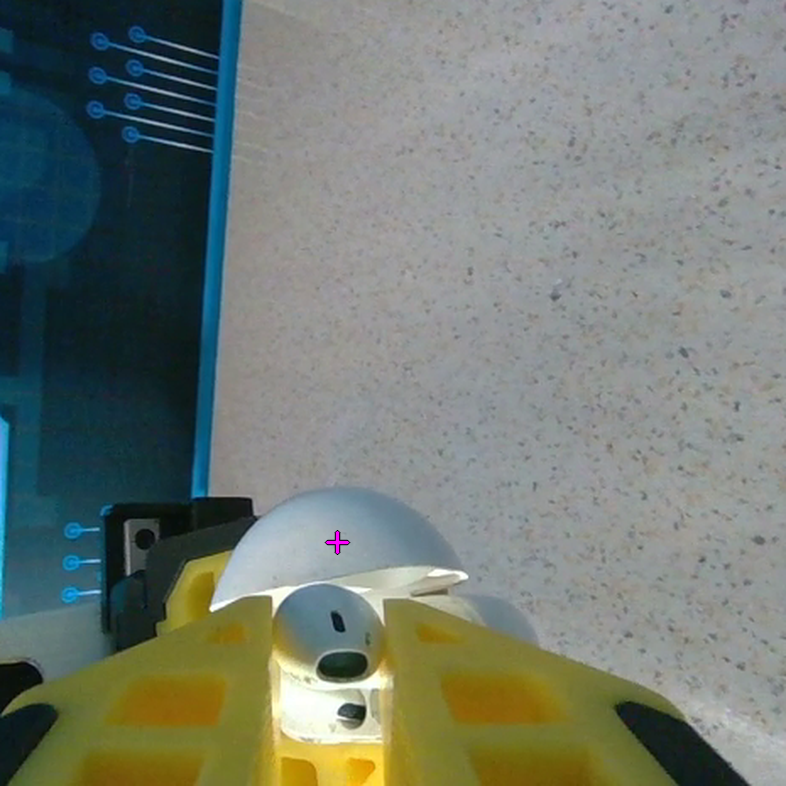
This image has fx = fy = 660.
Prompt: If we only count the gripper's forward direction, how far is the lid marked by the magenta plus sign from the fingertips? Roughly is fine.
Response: 1 cm.

